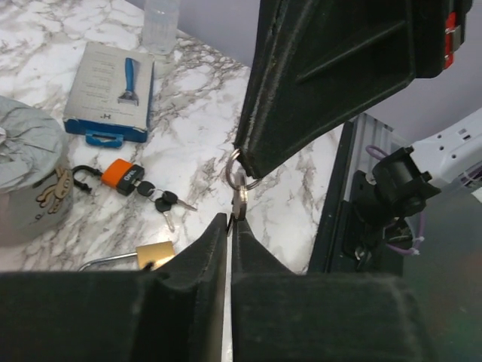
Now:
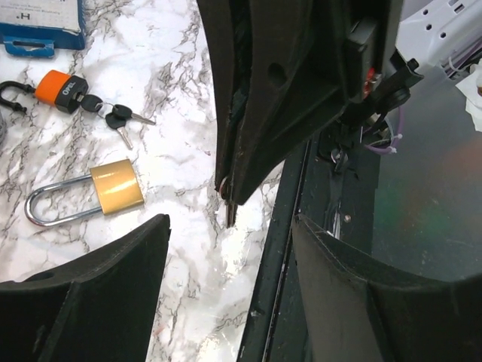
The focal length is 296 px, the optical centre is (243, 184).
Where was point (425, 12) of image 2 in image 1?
[439, 136]
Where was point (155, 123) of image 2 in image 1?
[196, 209]
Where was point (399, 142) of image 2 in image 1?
[421, 245]
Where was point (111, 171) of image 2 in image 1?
[154, 251]
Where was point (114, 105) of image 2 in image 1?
[164, 192]
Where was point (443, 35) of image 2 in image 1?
[453, 156]
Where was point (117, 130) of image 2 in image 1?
[163, 213]
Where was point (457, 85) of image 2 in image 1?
[473, 193]
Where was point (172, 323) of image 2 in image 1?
out of view
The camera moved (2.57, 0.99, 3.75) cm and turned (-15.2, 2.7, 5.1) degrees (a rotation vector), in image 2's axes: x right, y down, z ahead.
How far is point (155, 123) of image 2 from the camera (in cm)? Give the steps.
Same point in image 1: (196, 209)
Lens distortion: small
Without the rotation = (196, 209) rotated by (15.2, -2.7, -5.1) degrees = (180, 135)
Shift in x = 180 − 155 = 25 px
Pixels from centre = 180 − 243 = -63 px
Depth = (focal length × move right − pixels from centre × move ahead) ÷ shift = (296 × 2.57 − (-63) × 3.75) ÷ 25 = (760.72 − (-236.25)) ÷ 25 = 996.97 ÷ 25 = 39.9 cm
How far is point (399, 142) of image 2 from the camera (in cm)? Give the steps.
Same point in image 1: (421, 245)
Lens distortion: small
Without the rotation = (421, 245) rotated by (15.2, -2.7, -5.1) degrees = (402, 150)
Shift in y = 150 − 142 = 8 px, too small to triangulate
Depth by eye ≈ 52.4 cm
